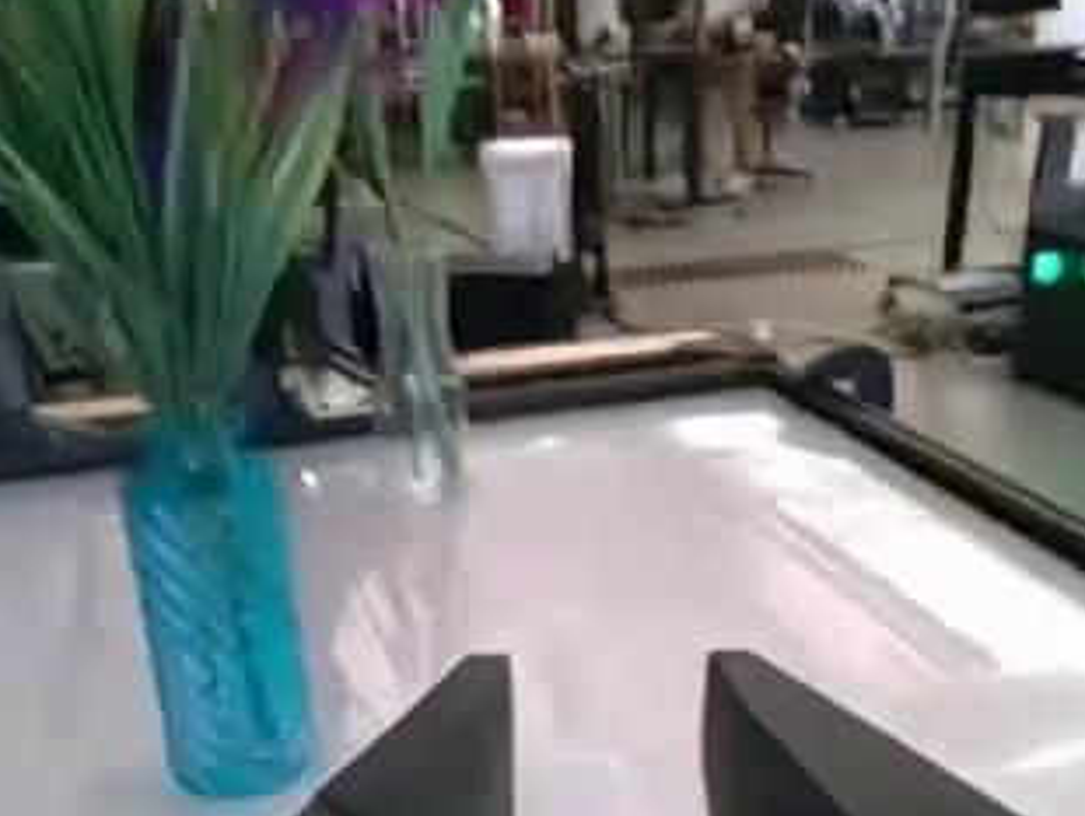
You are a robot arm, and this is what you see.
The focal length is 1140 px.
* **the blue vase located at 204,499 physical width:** 5.1 cm
